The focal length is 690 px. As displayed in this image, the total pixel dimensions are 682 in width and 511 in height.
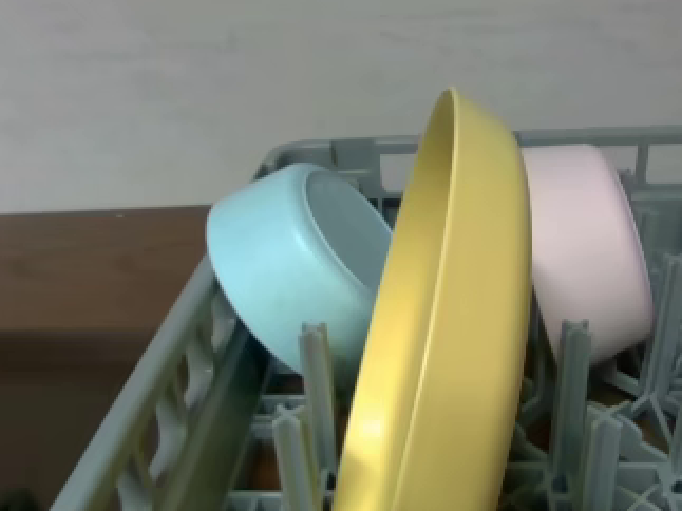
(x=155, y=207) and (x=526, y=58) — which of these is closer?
(x=526, y=58)

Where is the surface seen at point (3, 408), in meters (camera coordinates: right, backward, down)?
(-0.194, -0.398, 0.088)

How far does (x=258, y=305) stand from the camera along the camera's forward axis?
0.31 m

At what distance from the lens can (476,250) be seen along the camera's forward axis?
131 mm

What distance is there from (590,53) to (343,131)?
0.694 ft

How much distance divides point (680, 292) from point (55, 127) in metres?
0.53

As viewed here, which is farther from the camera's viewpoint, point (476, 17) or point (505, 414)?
point (476, 17)

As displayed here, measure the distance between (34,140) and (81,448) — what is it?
14.24 inches

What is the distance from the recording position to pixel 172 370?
0.27 metres

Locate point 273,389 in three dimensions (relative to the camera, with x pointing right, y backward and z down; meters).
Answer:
(-0.037, -0.380, 0.075)

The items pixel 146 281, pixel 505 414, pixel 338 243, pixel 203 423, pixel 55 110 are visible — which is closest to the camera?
pixel 505 414

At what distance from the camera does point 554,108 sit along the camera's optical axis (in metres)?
0.57

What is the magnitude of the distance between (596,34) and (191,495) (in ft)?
1.53

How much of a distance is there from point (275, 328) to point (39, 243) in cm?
37.9

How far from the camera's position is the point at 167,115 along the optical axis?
605 millimetres

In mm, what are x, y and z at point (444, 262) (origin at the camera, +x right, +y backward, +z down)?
(20, -129, 1)

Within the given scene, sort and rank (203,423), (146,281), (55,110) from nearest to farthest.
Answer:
(203,423) → (146,281) → (55,110)

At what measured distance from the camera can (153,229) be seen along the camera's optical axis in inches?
24.08

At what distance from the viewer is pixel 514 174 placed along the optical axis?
149 millimetres

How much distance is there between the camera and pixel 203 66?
0.58 meters

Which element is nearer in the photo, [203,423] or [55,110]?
[203,423]

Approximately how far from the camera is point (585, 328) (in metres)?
0.26

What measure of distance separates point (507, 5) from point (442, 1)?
0.05m
